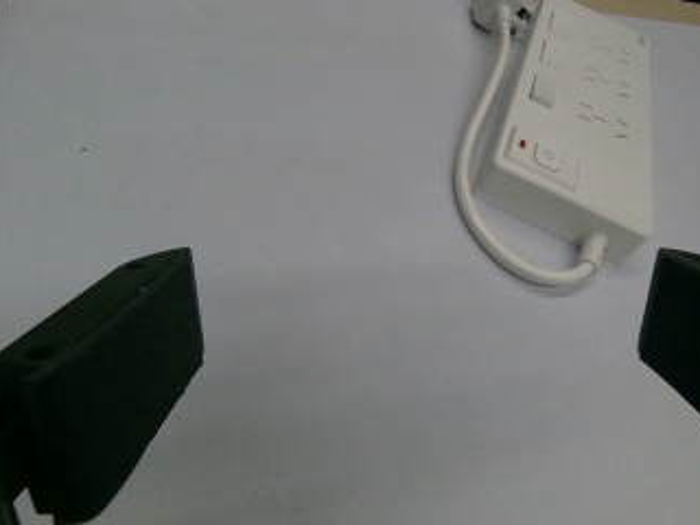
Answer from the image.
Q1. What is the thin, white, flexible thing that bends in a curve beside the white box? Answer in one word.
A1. Cable

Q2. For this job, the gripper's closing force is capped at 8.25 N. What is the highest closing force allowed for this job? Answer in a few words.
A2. 8.25 N

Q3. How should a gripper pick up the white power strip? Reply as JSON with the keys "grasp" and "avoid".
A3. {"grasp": "hold the rigid body by its two long sides", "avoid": "pressing the switches or poking into the sockets"}

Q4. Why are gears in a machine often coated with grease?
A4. Grease cuts friction and wear between the teeth as they mesh.

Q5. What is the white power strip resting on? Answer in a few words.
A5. A plain, pale grey surface

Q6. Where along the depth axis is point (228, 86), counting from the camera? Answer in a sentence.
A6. That's 238 millimetres.

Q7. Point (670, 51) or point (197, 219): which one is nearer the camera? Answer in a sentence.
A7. Pretty sure it's point (197, 219).

